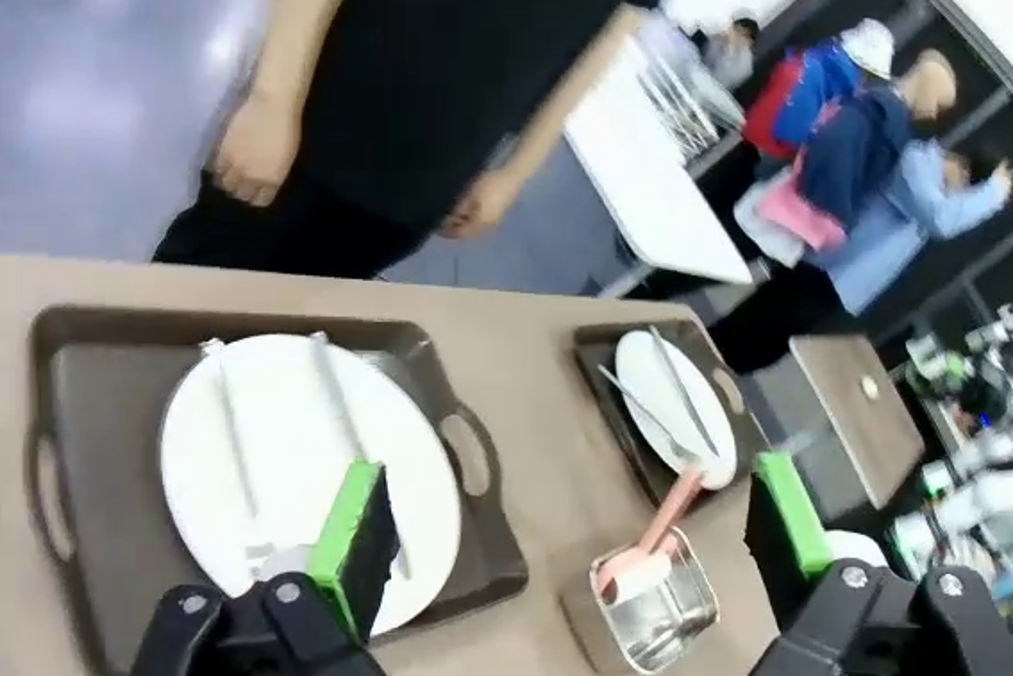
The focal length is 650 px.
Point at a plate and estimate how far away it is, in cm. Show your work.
Location: (640, 365)
Opposite edges: (628, 332), (724, 486)
Apparent size = sqrt((724 - 628)**2 + (486 - 332)**2) = 181 px
Actual size ~ 26.2 cm
Distance from the camera = focal length * actual size / apparent size = 650 * 26.2 / 181 = 94.1 cm
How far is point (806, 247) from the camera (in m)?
2.110
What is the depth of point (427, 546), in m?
0.501
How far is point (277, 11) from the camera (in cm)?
53.8
